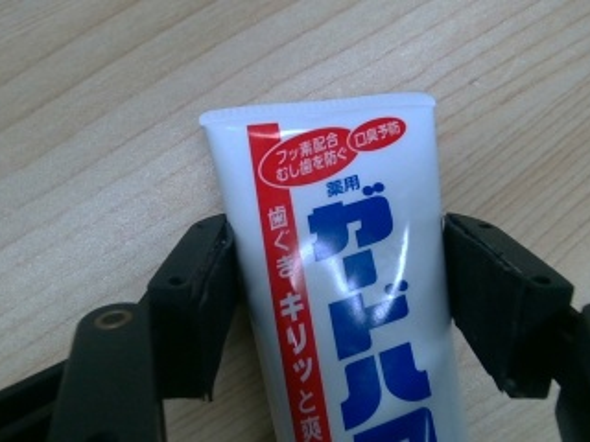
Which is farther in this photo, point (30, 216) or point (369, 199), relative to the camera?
point (30, 216)

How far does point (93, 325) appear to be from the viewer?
0.06 metres

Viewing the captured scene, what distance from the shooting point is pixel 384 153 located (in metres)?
0.08

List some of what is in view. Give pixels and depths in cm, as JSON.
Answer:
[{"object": "tabletop", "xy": [45, 139], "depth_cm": 10.6}]

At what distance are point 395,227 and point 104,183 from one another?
3.01 inches

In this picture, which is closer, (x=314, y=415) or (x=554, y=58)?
(x=314, y=415)

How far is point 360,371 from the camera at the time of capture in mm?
77

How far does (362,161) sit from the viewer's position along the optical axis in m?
0.08

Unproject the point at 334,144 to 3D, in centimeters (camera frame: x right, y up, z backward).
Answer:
(0.8, 1.5, -8.0)

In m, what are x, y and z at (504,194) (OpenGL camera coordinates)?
(0.060, 0.008, -0.114)

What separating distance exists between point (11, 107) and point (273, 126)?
0.08 metres

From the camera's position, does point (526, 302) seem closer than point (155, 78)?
Yes

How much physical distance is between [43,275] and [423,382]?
97 millimetres

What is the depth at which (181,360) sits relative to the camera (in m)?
0.07

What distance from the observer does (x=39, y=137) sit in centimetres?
10.6

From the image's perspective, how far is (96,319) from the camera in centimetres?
6.4

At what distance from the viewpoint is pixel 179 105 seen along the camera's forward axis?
0.355ft
